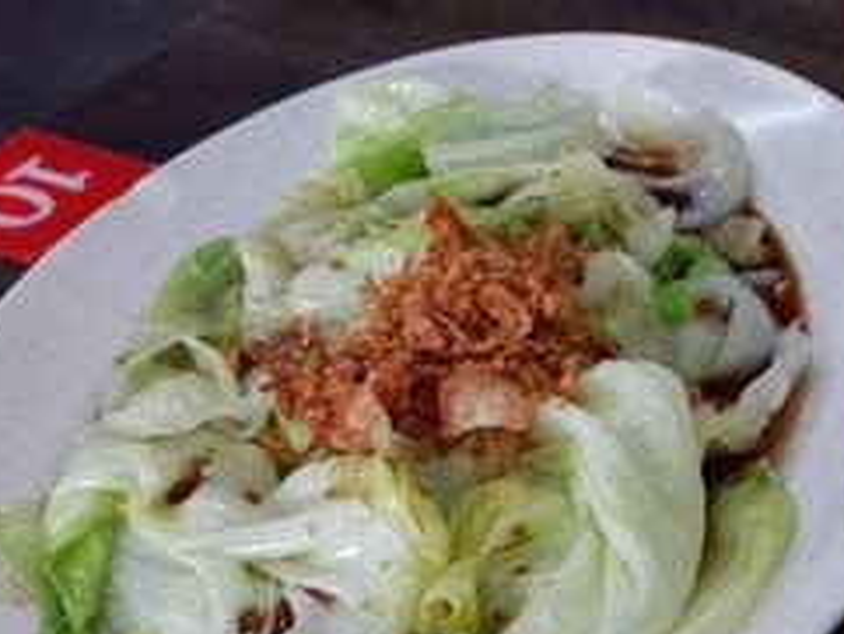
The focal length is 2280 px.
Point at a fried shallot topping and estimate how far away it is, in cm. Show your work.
Location: (446, 341)
Endpoints: (281, 408), (576, 292)
Apparent size = sqrt((576 - 281)^2 + (408 - 292)^2) = 317 px
Physical size: about 8.9 cm
Distance = focal length * physical size / apparent size = 2280 * 8.9 / 317 = 64.0 cm
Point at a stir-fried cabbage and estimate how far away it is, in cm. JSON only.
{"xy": [407, 537], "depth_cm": 59.7}
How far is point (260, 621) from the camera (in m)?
0.599
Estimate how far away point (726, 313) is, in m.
0.694
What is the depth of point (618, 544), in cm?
59.3
